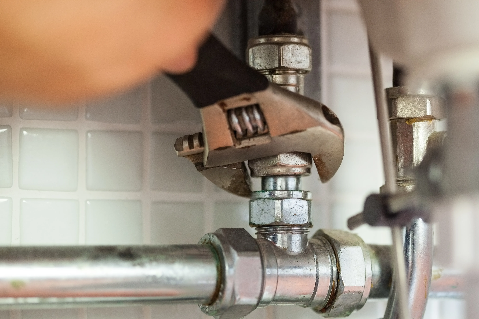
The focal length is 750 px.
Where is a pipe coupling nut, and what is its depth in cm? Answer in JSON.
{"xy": [280, 208], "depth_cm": 29.2}
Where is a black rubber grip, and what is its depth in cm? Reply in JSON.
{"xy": [218, 75], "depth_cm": 25.5}
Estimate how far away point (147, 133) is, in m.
0.333
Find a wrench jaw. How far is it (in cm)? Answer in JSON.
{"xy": [262, 136], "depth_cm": 27.5}
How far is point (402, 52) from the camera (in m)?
0.215
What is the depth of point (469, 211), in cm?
21.5
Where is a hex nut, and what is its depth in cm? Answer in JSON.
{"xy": [414, 105], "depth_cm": 30.2}
